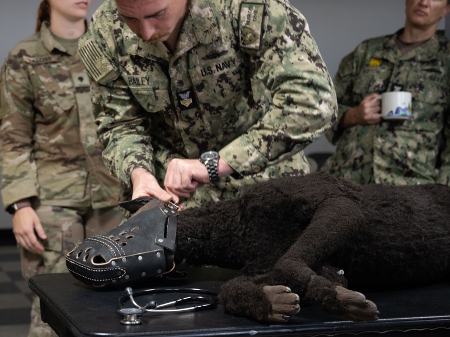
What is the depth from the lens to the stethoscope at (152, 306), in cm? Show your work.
Edge pixels: (118, 305), (216, 305)
Physical size parallel to the image plane ≈ 18.5 cm
Size in the image = 216 − 118 = 98 px
Focal length ≈ 1360 px
Depth = focal length × physical size / size in the image = 1360 × 18.5 / 98 = 256.7 cm
